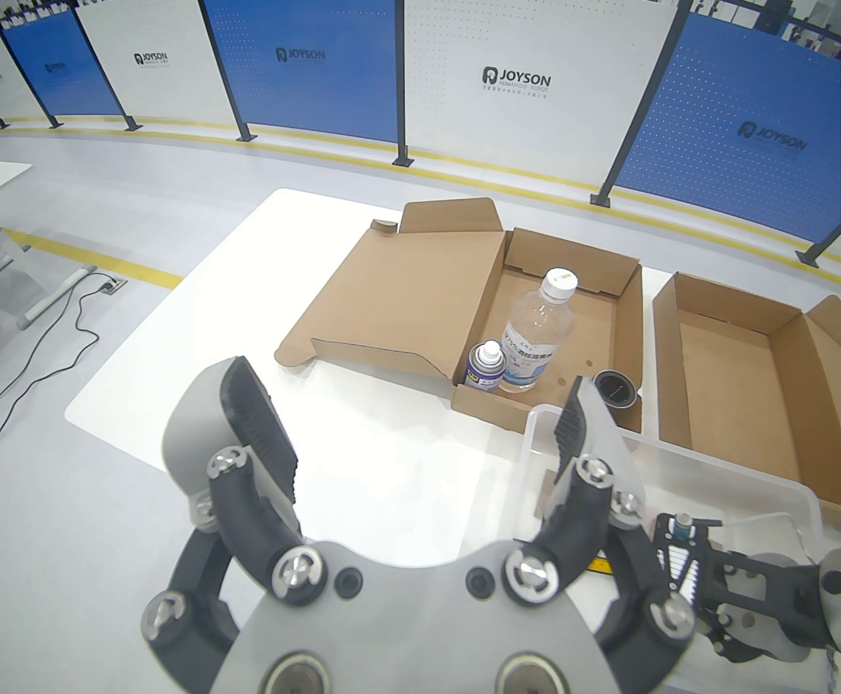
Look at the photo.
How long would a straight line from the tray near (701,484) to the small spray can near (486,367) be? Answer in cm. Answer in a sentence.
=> Between the tray and the small spray can, the distance is 26.9 centimeters.
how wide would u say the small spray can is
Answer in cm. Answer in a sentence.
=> Side to side, the width of the small spray can is about 4.1 centimeters.
